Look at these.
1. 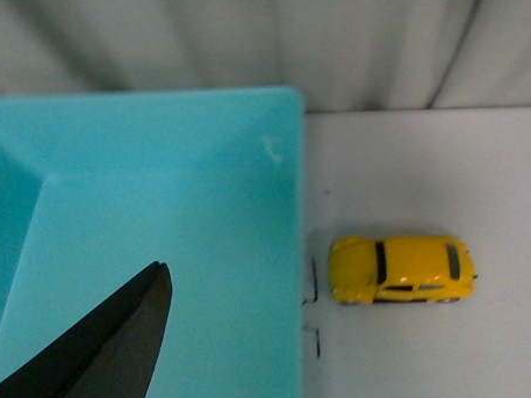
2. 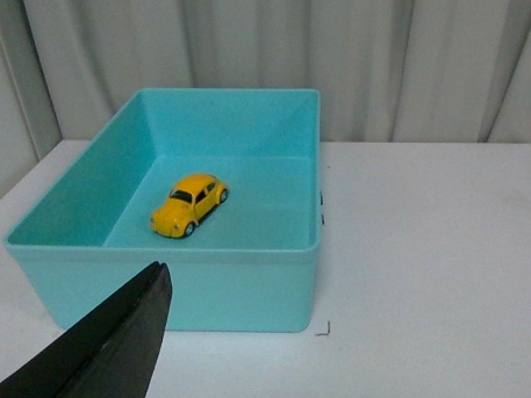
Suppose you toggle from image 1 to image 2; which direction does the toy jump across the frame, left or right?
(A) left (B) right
(A) left
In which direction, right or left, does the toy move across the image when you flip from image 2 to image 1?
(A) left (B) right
(B) right
